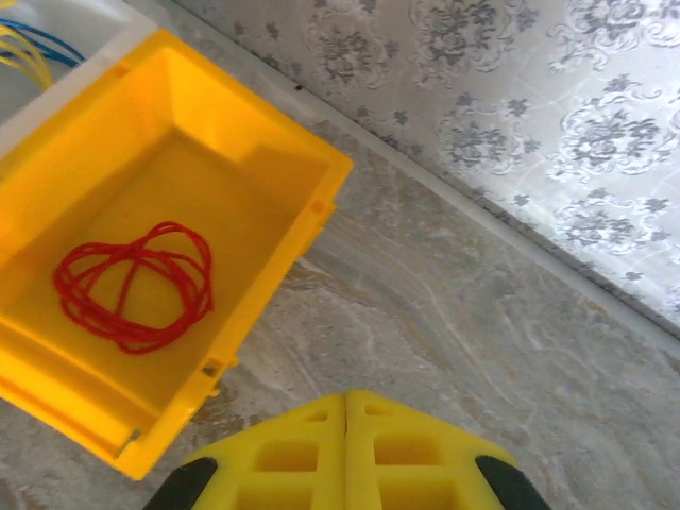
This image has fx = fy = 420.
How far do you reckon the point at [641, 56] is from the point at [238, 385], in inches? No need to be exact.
That's roughly 11 in.

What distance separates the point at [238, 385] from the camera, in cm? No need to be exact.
Roughly 24 cm from the viewpoint.

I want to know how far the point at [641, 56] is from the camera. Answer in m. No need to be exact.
About 0.21 m from the camera.

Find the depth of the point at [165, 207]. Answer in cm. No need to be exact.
Estimated at 26 cm.

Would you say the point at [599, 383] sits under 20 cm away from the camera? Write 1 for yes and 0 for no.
0

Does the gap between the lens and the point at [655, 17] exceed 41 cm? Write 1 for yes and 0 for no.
0

